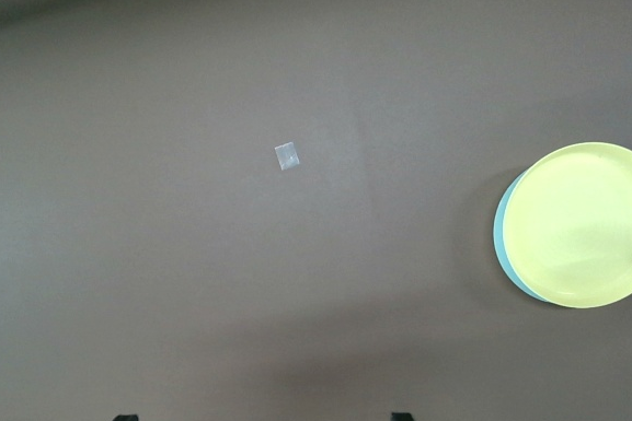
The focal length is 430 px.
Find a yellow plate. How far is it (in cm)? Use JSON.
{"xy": [571, 214], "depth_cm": 49.8}
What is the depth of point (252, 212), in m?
0.541
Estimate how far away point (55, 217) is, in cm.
56.9
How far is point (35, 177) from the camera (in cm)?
56.6
